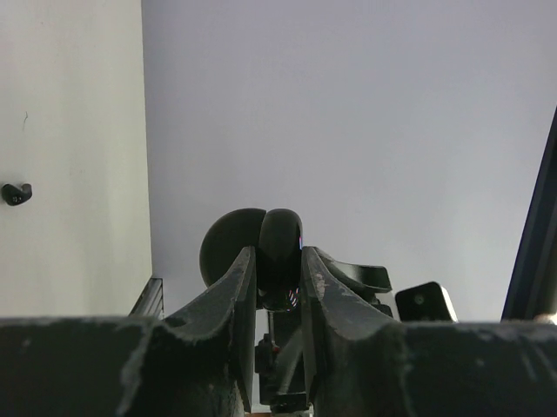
<question>Please report the distance between the lens and the point at (172, 50). (Unit: cm) Format: JSON</question>
<answer>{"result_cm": 65.5}</answer>
<question>Tell me how far into the scene the point at (77, 62) sits, measured from the camera. (Unit: cm) Format: JSON</question>
<answer>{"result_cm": 35.4}</answer>
<question>Along the viewing direction, how far away is the case located at (280, 228) in cm? Format: JSON</question>
<answer>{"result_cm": 14.6}</answer>
<question>Guess how far the point at (349, 151) is from the lens. (Unit: cm) Format: JSON</question>
<answer>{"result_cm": 74.8}</answer>
<question>What's the distance between the case located at (280, 228) and the point at (392, 28) in cm? Format: JSON</question>
<answer>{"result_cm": 70.6}</answer>
<question>Which object has the greater depth, the point at (123, 293) or the point at (392, 28)? Format: JSON</question>
<answer>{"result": "point at (392, 28)"}</answer>
<question>Tell me how far into the scene the point at (273, 82) sits, measured from the camera. (Unit: cm) Format: JSON</question>
<answer>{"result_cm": 69.4}</answer>
